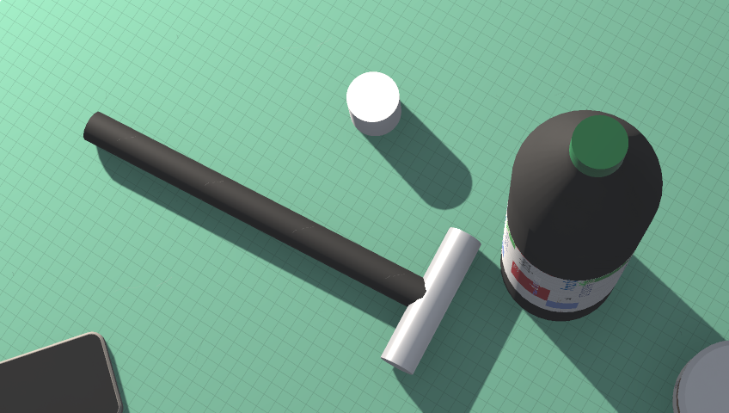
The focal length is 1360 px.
Please determine how far apart the hammer at (309, 237) and the bottle at (577, 212) are.
A: 61.0 centimeters B: 30.0 centimeters
Answer: B
is the cylinder at (374, 103) thinner than 9 centimeters across
A: Yes B: No
Answer: A
Looking at this photo, what's the depth of the hammer at (309, 237)?
A: 101.3 centimeters B: 61.8 centimeters C: 37.7 centimeters D: 166.1 centimeters
Answer: A
How far is the bottle at (577, 212) from where the picture was taken?
A: 76.1 centimeters B: 19.6 centimeters C: 38.6 centimeters
Answer: A
